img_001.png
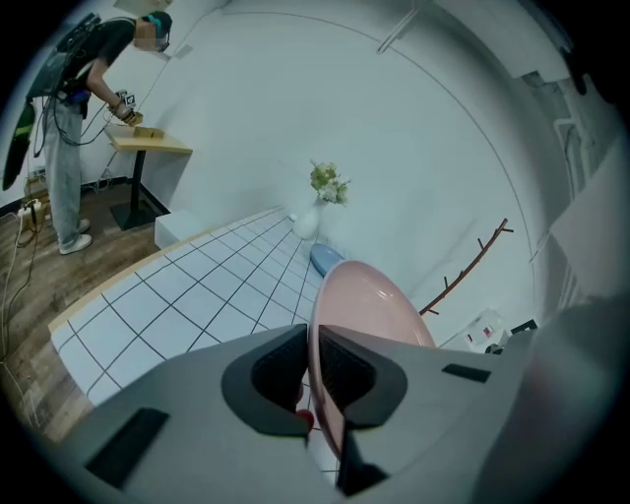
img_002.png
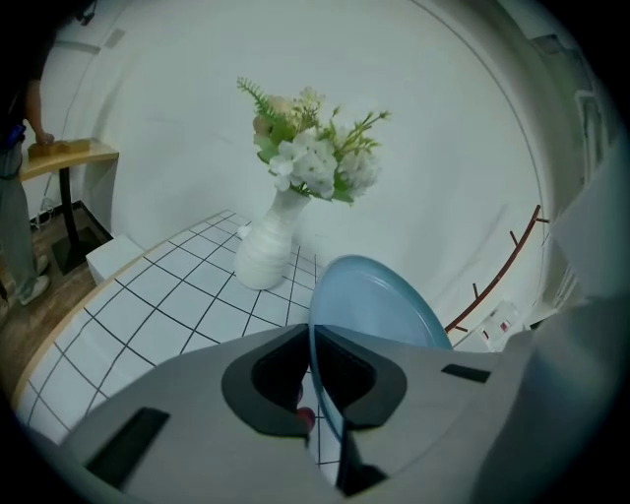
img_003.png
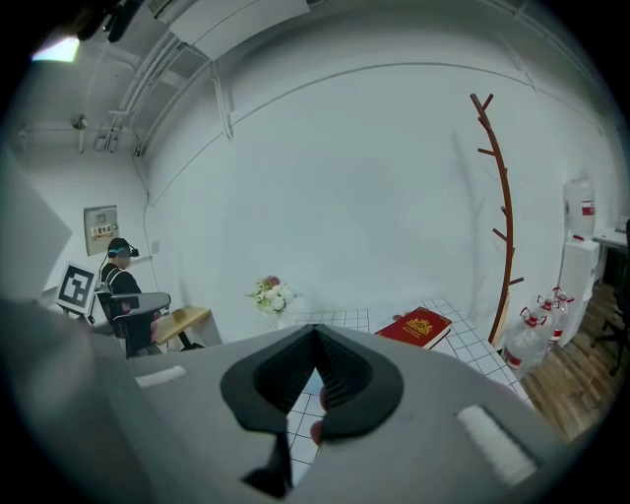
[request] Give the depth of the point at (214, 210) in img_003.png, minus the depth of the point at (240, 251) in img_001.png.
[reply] 0.594 metres
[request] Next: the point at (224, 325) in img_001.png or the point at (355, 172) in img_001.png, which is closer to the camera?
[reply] the point at (224, 325) in img_001.png
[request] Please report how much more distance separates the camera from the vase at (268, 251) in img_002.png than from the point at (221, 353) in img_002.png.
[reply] 0.176 metres
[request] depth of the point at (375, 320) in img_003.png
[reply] 0.635 metres
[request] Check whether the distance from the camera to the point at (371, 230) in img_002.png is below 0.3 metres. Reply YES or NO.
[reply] NO
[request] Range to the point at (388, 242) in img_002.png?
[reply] 0.572 metres
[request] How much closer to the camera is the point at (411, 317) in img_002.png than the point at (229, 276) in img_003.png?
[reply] 0.860 metres
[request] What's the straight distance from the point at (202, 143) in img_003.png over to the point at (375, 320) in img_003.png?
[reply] 1.750 metres
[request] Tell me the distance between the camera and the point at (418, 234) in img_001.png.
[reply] 0.873 metres
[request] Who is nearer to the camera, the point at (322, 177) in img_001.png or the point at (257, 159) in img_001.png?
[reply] the point at (322, 177) in img_001.png
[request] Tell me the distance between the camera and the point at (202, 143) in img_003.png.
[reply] 0.888 metres
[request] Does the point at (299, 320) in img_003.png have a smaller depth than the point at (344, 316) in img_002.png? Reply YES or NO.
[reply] NO
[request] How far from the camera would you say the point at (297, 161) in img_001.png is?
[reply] 0.816 metres
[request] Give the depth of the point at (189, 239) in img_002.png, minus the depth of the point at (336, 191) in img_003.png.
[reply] -0.427 metres
